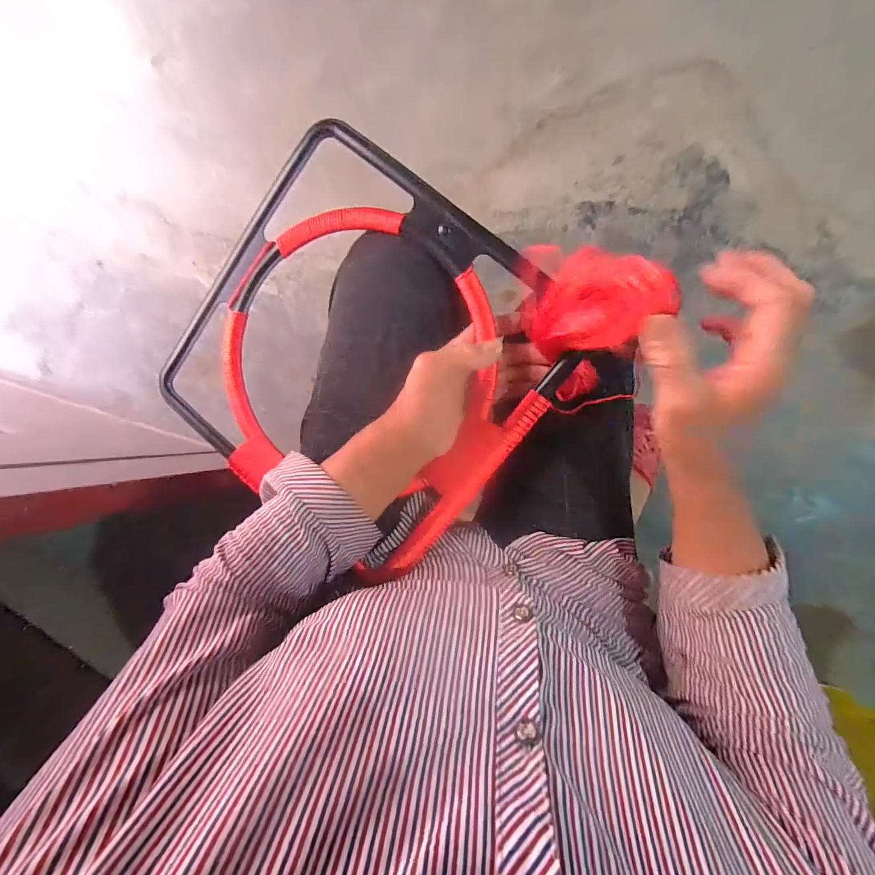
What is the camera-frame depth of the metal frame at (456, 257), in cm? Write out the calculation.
Opposite edges: (237, 241), (505, 461)
Real size across the line of sight ≈ 32.1 cm
Size in pixels = sqrt((505 - 237)^2 + (461 - 241)^2) = 347 px
Focal length ≈ 390 px
Distance = focal length * real size / size in pixels = 390 * 32.1 / 347 = 36.1 cm
